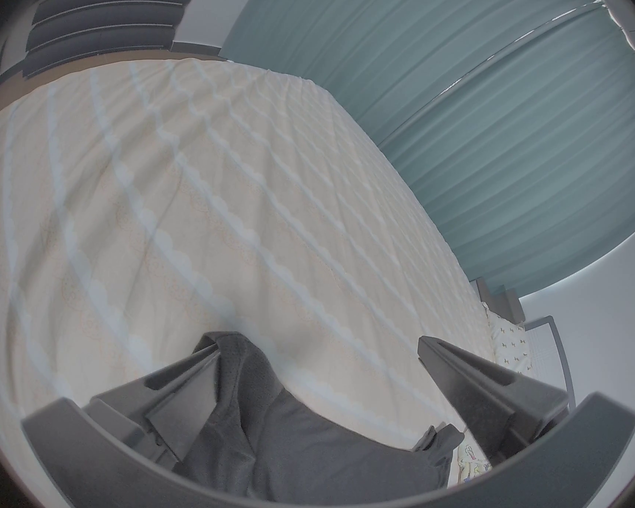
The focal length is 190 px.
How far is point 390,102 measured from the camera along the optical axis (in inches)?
35.92

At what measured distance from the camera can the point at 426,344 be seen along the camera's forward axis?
0.263ft

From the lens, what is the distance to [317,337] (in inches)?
8.47

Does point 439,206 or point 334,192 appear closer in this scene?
point 334,192

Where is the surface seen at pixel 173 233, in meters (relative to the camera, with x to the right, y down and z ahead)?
(-0.140, -0.019, 0.163)

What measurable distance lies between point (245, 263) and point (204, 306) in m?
0.061

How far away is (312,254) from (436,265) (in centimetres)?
55.4

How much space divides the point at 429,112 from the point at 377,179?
2.511 feet

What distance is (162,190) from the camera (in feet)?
0.555

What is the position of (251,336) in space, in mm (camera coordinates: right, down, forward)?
(-63, 78, 170)

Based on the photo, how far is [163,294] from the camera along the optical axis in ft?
0.453

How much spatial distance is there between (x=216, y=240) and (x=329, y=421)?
0.231m

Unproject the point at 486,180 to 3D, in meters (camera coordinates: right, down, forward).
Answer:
(1.039, -0.453, 0.881)

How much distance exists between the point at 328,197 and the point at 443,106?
1.092 meters

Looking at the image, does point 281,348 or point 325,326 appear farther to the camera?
point 325,326

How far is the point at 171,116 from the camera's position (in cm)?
20.0

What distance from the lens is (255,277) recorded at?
200 millimetres

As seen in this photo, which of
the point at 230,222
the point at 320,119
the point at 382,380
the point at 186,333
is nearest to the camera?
the point at 186,333

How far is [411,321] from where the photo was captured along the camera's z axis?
35.9 centimetres

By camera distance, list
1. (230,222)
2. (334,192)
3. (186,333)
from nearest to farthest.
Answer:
1. (186,333)
2. (230,222)
3. (334,192)

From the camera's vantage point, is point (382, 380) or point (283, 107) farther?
point (283, 107)

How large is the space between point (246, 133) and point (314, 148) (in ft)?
0.561

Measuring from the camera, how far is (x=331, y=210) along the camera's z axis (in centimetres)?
33.9
